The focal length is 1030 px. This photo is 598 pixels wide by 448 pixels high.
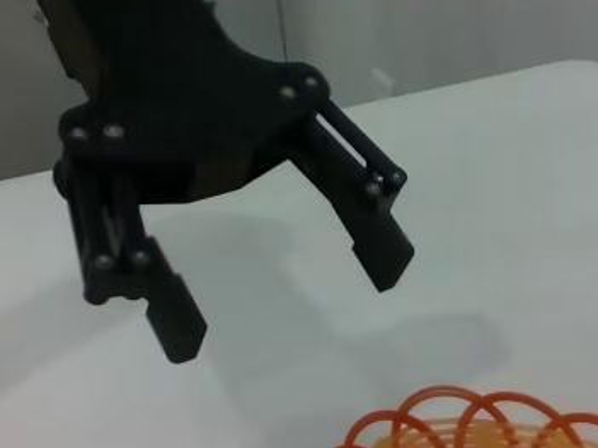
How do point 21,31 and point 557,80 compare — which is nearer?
point 557,80

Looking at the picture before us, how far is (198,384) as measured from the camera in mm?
503

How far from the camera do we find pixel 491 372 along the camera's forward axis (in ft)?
1.622

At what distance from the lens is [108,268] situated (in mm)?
302

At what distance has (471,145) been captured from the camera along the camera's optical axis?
71.8 cm

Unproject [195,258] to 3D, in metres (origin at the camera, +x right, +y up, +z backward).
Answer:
(-0.061, -0.020, -0.610)

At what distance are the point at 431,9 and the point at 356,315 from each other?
729 mm

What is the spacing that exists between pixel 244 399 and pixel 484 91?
405 millimetres

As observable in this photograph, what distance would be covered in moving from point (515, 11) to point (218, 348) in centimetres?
60.2

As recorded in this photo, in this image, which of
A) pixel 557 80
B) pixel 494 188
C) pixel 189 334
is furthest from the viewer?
pixel 557 80

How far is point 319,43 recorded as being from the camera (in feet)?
5.545

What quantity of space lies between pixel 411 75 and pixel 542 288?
2.602ft

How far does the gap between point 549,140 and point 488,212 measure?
0.115 metres

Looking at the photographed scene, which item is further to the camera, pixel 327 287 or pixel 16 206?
pixel 16 206

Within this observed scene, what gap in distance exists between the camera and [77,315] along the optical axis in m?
0.563

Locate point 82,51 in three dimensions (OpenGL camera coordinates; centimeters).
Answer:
(-7.2, 5.7, -34.4)

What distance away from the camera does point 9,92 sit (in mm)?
1968

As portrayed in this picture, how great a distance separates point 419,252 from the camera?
23.42 inches

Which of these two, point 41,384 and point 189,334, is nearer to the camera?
point 189,334

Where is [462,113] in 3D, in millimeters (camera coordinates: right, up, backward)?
(123, 83, -771)

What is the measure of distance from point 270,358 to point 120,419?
8.0 centimetres

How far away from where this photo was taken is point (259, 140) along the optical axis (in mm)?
321

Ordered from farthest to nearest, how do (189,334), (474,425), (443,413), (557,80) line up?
(557,80), (443,413), (474,425), (189,334)
